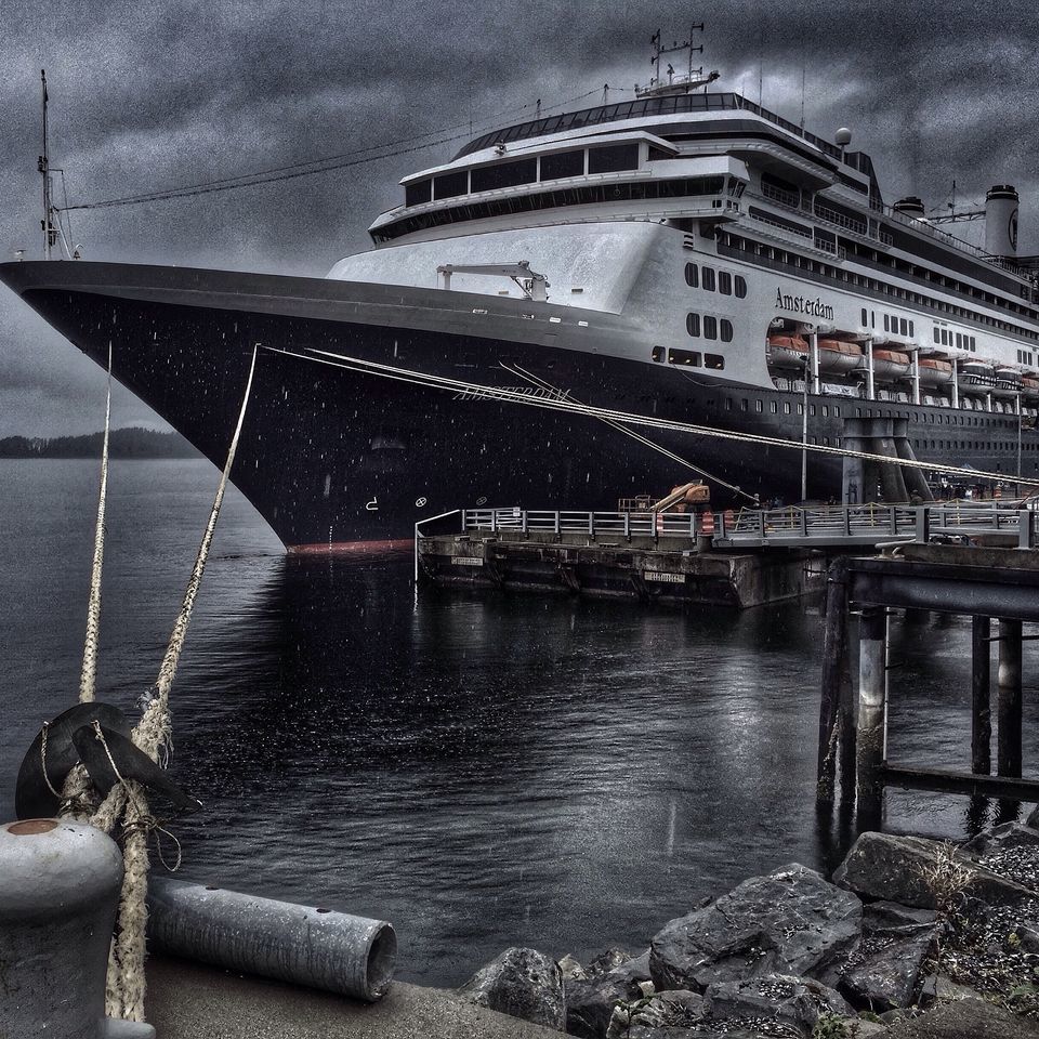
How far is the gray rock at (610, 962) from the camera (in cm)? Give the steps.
Endpoints: (589, 972), (626, 950)
Actual span ≈ 36.6 cm
Span in pixels = sqrt((626 - 589)^2 + (972 - 950)^2) = 43 px
Focal length ≈ 980 px
Depth = focal length * actual span / span in pixels = 980 * 36.6 / 43 = 834.1 cm
